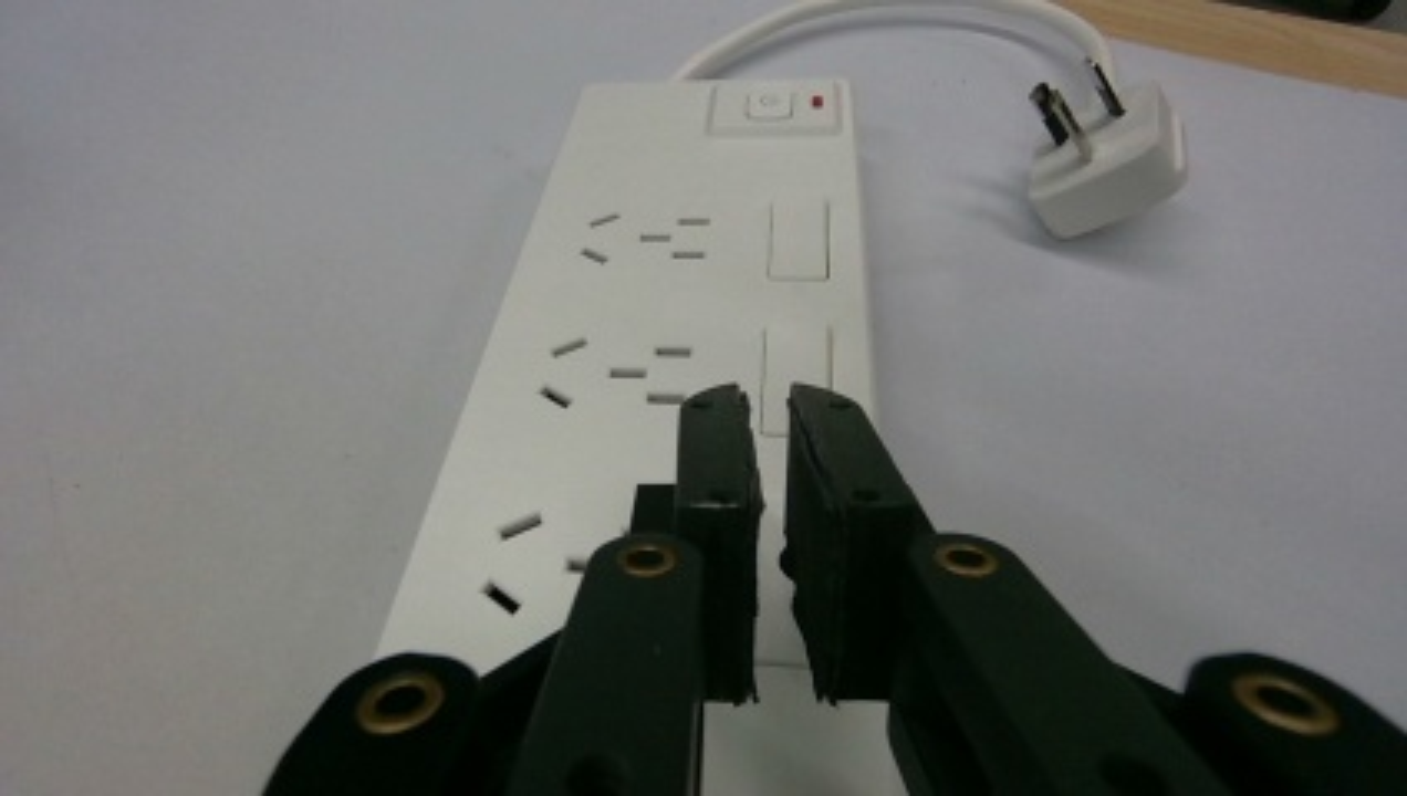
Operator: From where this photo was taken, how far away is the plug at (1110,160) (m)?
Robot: 0.181
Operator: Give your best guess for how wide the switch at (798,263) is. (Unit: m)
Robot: 0.014
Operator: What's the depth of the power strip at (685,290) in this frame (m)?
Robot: 0.167
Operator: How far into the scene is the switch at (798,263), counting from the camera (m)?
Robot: 0.169
